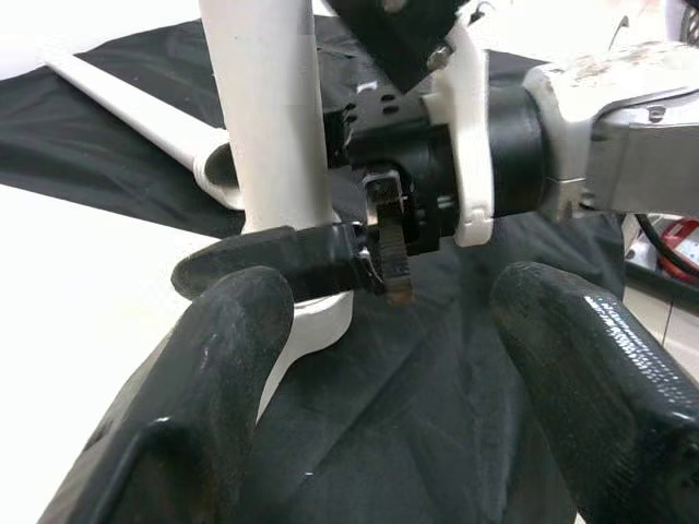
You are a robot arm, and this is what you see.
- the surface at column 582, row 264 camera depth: 0.272 metres
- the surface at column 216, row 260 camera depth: 0.151 metres
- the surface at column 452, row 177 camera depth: 0.148 metres
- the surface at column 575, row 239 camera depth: 0.287 metres
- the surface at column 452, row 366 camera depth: 0.212 metres
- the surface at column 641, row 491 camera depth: 0.059 metres
